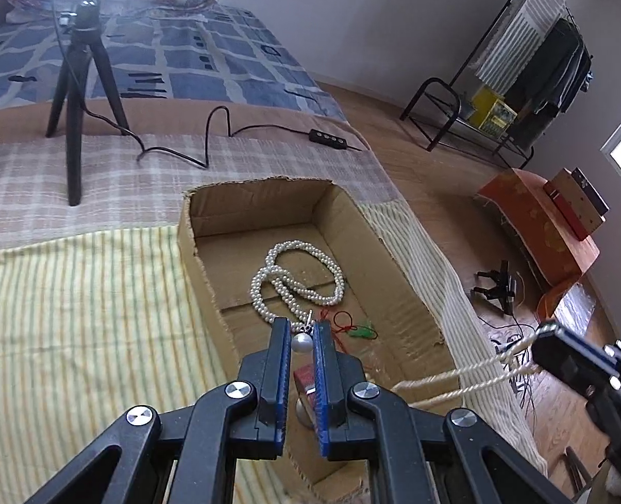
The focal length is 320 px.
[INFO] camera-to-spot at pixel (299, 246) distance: 12.8 inches.
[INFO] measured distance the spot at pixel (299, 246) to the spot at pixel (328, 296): 2.3 inches.
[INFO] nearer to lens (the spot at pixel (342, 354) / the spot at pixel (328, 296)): The spot at pixel (342, 354).
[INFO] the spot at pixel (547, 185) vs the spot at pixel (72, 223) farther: The spot at pixel (547, 185).
